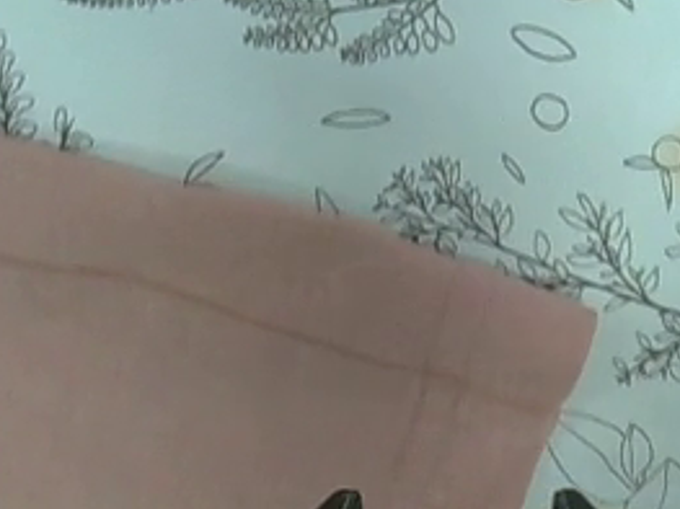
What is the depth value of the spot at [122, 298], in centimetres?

18.2 centimetres

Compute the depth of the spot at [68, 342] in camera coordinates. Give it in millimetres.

184 millimetres

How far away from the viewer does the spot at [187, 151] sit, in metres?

0.177 metres

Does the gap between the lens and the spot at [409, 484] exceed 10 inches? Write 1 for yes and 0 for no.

0

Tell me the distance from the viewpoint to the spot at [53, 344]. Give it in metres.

0.184 metres

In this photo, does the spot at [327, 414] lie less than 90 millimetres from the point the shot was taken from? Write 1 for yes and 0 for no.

0

